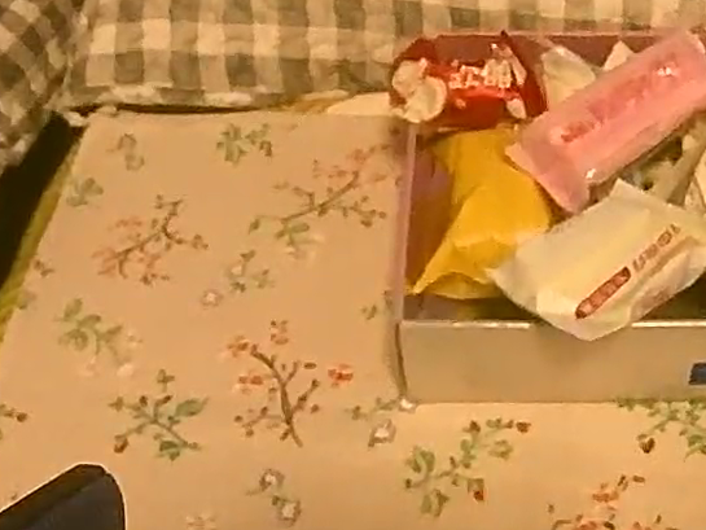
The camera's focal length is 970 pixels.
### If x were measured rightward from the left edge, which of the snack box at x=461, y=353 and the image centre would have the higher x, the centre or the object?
The object

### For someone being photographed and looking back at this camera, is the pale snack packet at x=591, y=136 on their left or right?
Left

